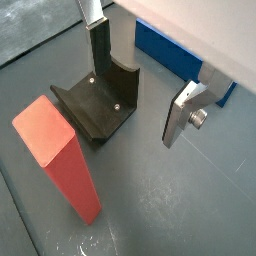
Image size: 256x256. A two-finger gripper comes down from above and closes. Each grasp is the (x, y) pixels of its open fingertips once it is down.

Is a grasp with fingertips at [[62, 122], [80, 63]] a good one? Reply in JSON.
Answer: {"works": false, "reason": "finger_hits_object"}

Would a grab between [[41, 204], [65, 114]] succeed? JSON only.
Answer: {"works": true}

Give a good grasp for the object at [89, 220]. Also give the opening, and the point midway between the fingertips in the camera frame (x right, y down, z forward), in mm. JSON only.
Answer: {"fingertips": [[31, 182], [81, 129]], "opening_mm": 49, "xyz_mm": [-55, 16, 128]}

